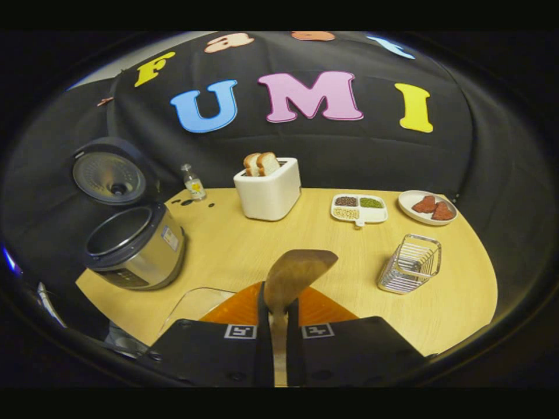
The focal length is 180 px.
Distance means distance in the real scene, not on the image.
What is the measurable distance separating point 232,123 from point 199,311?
69.2 cm

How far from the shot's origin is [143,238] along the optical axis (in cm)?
22.9

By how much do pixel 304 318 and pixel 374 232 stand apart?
36.3 centimetres

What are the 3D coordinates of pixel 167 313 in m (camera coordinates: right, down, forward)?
(-0.221, 0.225, 0.225)

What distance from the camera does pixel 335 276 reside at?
11.23 inches

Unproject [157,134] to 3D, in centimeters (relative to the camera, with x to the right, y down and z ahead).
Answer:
(-62.1, -46.2, 64.3)

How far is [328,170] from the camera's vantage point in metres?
0.647

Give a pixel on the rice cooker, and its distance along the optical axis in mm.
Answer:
(135, 248), 210 mm

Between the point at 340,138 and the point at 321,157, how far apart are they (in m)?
0.116

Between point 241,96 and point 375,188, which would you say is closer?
point 241,96

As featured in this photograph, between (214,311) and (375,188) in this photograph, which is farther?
(375,188)

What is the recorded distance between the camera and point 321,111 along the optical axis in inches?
19.57

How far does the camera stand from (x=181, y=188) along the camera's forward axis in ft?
2.948

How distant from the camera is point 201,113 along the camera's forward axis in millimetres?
569

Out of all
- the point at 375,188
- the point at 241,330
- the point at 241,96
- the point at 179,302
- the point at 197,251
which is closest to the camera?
the point at 241,330

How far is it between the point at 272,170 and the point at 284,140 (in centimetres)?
25.8

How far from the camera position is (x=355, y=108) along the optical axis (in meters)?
0.451

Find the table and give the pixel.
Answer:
(443, 302)

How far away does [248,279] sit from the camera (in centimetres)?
30.2

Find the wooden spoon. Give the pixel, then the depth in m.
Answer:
(293,274), 0.099 m
